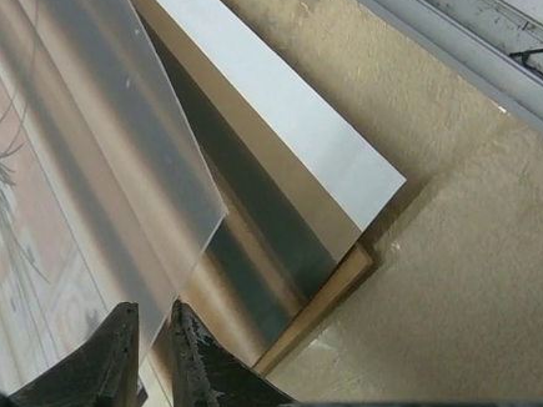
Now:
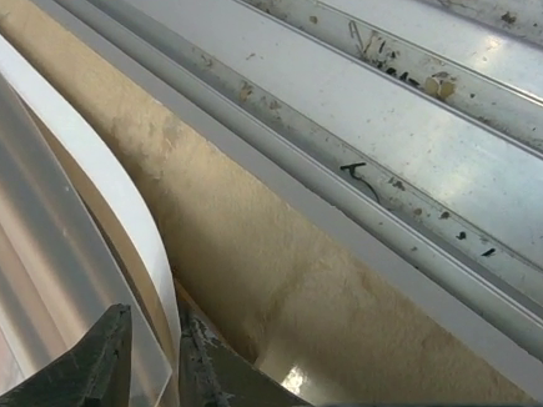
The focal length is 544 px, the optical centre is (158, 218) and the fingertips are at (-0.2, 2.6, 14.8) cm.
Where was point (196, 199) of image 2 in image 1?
[333, 71]
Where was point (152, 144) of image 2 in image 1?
[283, 9]
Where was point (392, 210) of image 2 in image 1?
out of view
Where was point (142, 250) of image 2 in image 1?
[273, 117]
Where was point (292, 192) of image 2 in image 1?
[459, 69]
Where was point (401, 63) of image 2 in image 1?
out of view
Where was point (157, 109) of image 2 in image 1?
out of view
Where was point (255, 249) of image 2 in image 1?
[403, 129]
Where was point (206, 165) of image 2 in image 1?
[353, 31]
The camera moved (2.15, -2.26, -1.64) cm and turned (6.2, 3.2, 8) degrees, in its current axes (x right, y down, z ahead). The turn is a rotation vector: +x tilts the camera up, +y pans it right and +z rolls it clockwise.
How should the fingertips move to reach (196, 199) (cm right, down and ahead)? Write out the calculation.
In image 1: (333, 71)
Lens distortion: small
With the camera's turn undone = (333, 71) rotated by (-6.2, -3.2, -8) degrees = (279, 114)
Disparity in y = 114 - 199 = -85 px
Pixels from centre = 114 - 218 = -104 px
Depth = (focal length × move down - pixels from centre × move ahead) / disparity = (544 × (-2.26) - (-104) × (-1.64)) / (-85) = (-1229.44 - 170.56) / (-85) = -1400 / (-85) = 16.5 cm
Right of the camera = (x - centre x) × depth / focal length = (196 - 158) × 16.5 / 544 = 1.2 cm
Down from the camera = (y - centre y) × depth / focal length = (199 - 218) × 16.5 / 544 = -0.6 cm
Offset = (right, down, depth) - fingertips = (1.2, -0.6, 16.5) - (-0.2, 2.6, 14.8) = (1.4, -3.2, 1.7) cm
Would the fingertips close on that exact spot? no
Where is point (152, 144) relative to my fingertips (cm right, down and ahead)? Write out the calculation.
In image 1: (283, 9)
Lens distortion: small
With the camera's turn undone = (283, 9) rotated by (-6.2, -3.2, -8) degrees = (223, 63)
Disparity in y = 63 - 144 = -81 px
Pixels from centre = 63 - 218 = -155 px
Depth = (focal length × move down - pixels from centre × move ahead) / disparity = (544 × (-2.26) - (-155) × (-1.64)) / (-81) = (-1229.44 - 254.2) / (-81) = -1483.64 / (-81) = 18.3 cm
Right of the camera = (x - centre x) × depth / focal length = (152 - 158) × 18.3 / 544 = -0.2 cm
Down from the camera = (y - centre y) × depth / focal length = (144 - 218) × 18.3 / 544 = -2.5 cm
Offset = (right, down, depth) - fingertips = (-0.2, -2.5, 18.3) - (-0.2, 2.6, 14.8) = (0.0, -5.1, 3.5) cm
Would the fingertips close on that exact spot? no
